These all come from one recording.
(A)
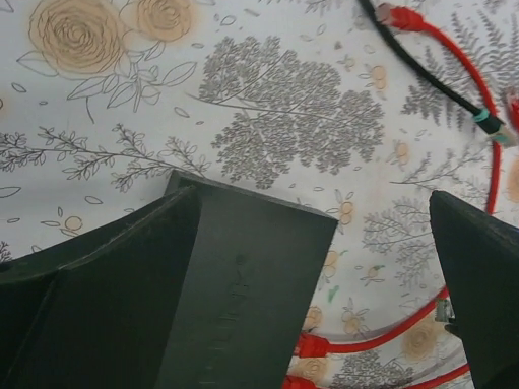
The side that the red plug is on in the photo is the right.
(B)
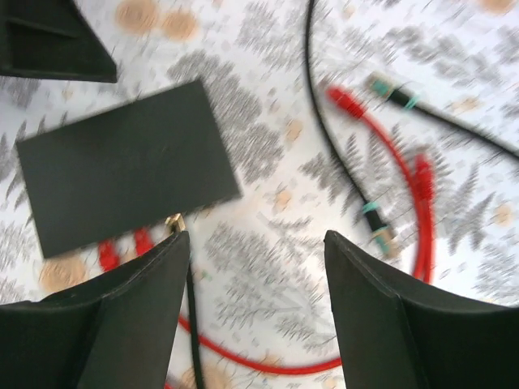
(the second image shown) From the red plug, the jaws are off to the left as seen in the photo.
